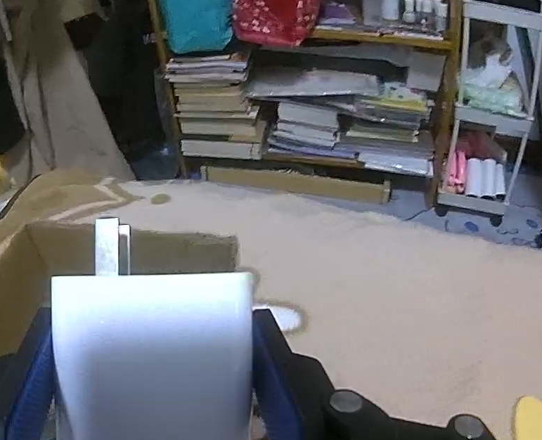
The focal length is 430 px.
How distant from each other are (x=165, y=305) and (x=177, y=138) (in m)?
1.010

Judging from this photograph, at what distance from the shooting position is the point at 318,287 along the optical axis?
35.2cm

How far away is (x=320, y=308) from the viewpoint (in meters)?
0.333

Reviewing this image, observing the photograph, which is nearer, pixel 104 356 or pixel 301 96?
pixel 104 356

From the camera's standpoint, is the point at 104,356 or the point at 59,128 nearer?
the point at 104,356

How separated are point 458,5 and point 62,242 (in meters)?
0.837

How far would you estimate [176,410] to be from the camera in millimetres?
91

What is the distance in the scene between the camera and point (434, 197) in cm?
103.9

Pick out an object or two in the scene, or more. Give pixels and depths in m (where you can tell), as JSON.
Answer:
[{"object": "white trolley", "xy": [500, 93], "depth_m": 0.833}, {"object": "box", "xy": [128, 247]}, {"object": "wooden shelf", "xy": [380, 39], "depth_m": 0.827}, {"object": "white plug adapter", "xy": [156, 388], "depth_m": 0.091}]

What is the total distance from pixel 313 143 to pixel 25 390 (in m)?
0.996

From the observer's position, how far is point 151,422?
9.0cm

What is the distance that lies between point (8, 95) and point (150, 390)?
0.966 meters

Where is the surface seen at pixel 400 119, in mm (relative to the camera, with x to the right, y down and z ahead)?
(311, -225, 967)

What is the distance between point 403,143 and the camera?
1016mm

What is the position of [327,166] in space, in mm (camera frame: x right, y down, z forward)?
(146, -133, 1088)

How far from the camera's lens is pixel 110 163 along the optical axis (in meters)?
1.014

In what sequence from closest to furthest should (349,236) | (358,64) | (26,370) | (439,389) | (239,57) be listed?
(26,370), (439,389), (349,236), (239,57), (358,64)

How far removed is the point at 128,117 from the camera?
1.066m
